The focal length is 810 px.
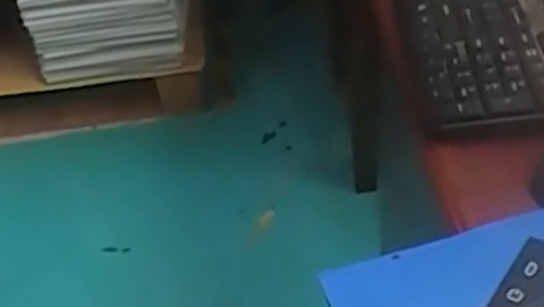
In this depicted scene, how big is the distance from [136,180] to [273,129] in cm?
26.8

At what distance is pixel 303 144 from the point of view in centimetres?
149.6

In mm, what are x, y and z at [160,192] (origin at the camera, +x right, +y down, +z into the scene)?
(-202, 70, 1493)

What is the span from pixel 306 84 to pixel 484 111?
900 mm

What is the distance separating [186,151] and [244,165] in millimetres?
116

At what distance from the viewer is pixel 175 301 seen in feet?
4.558

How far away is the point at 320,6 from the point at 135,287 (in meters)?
0.593

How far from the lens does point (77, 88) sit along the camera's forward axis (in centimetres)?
156.8

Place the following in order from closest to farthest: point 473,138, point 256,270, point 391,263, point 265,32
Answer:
point 391,263
point 473,138
point 256,270
point 265,32

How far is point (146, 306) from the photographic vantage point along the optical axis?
4.581 feet

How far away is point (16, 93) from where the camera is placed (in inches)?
61.34

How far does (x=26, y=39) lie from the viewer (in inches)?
59.03

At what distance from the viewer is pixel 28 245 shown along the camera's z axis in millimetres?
1473

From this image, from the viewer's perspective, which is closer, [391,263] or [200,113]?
[391,263]

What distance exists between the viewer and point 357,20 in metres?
1.289

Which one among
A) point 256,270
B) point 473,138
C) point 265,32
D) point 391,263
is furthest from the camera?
point 265,32

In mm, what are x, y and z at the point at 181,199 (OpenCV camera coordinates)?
(-161, 83, 1476)

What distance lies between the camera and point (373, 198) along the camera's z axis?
1.386 metres

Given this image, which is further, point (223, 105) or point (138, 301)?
point (223, 105)

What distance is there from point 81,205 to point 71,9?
1.170ft

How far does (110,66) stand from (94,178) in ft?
0.699

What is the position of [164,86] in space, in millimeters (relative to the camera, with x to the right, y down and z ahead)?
(-207, -130, 1586)
